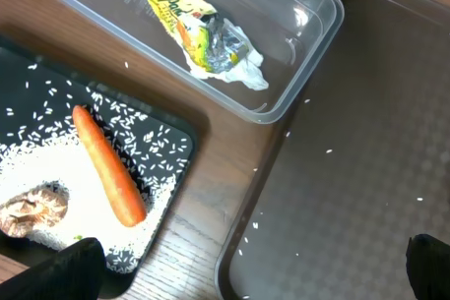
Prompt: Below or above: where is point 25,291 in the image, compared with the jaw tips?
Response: Below

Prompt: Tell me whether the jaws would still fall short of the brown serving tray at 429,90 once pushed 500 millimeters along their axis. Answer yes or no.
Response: No

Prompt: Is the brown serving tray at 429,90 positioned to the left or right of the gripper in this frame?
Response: Right

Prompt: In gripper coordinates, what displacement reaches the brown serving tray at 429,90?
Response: Right: 203 millimeters / down: 40 millimeters / forward: 290 millimeters

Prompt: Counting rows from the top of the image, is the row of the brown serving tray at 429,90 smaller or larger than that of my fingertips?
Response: Smaller

